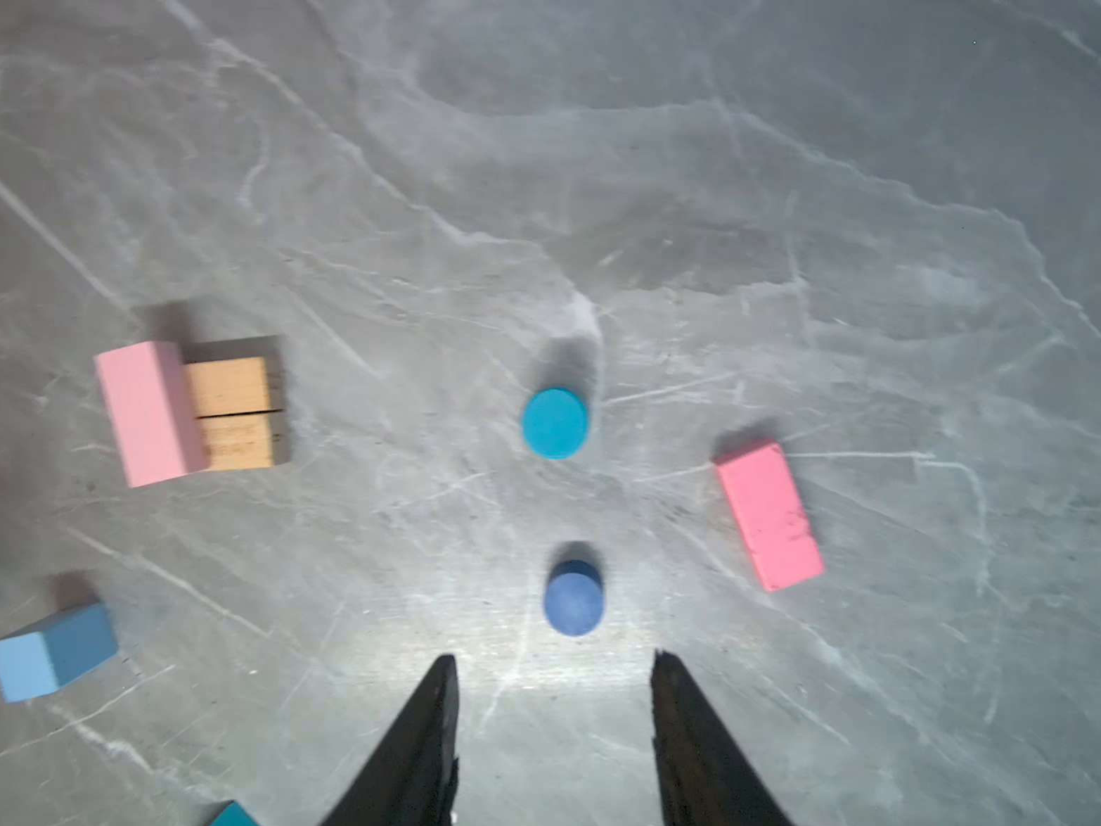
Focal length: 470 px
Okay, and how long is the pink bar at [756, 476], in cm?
6.2
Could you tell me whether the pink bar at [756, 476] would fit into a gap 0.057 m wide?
yep
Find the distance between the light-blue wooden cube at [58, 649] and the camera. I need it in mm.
237
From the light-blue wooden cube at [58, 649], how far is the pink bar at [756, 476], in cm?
35.2
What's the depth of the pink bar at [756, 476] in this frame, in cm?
21.4
